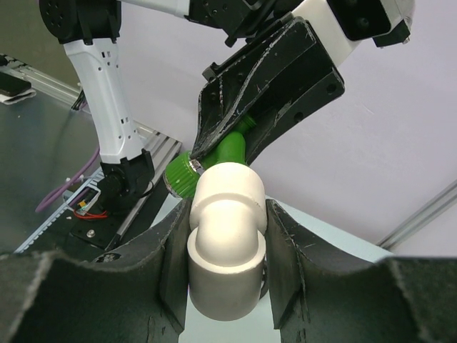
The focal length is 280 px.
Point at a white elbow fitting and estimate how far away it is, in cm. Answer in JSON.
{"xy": [226, 243], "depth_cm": 11.2}
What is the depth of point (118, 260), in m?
0.072
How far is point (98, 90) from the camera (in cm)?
43.1
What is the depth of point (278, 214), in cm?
11.7
